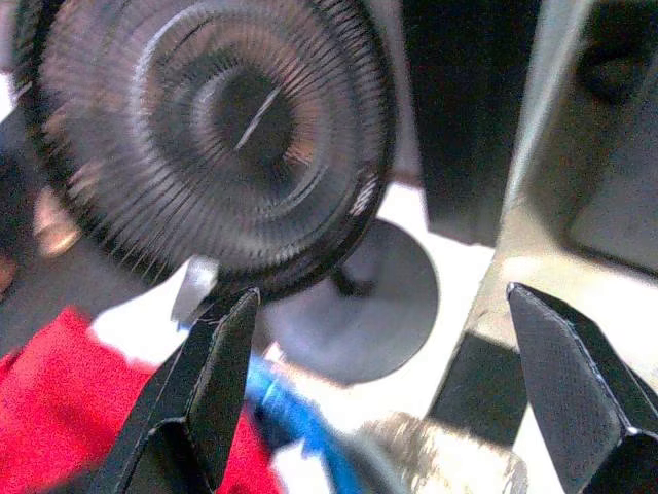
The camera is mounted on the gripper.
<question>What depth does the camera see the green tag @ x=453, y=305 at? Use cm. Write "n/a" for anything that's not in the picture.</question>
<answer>n/a</answer>
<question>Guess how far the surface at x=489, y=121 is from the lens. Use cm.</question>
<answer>It's 49.1 cm away.</answer>
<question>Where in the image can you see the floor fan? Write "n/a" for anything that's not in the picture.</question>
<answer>x=215, y=133</answer>
